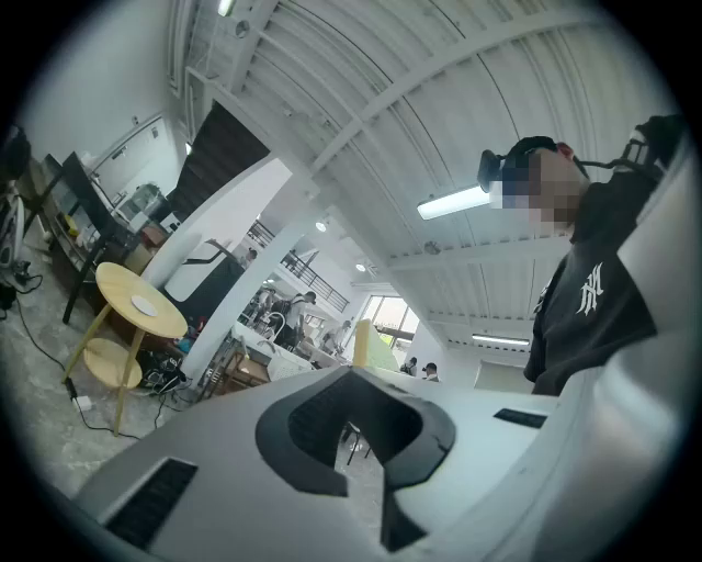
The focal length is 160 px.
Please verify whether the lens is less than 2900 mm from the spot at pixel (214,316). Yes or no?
Yes.

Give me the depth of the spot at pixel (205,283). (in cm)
152.0 cm.

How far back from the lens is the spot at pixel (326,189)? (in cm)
202.4 cm.

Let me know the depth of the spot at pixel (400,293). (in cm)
326.4 cm.

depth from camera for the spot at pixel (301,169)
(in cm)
186.0 cm.

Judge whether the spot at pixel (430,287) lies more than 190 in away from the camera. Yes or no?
No.

